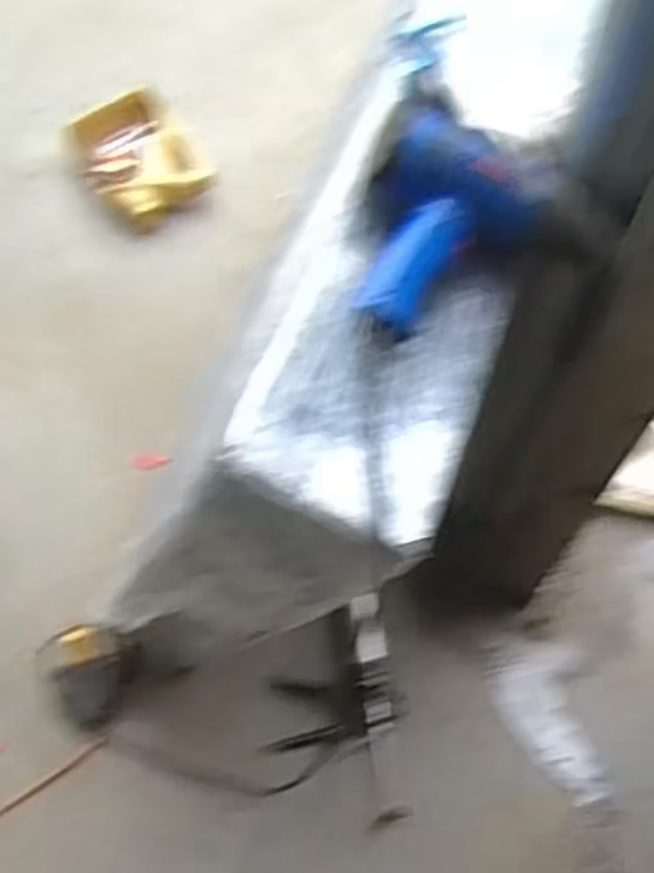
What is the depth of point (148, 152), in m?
1.766
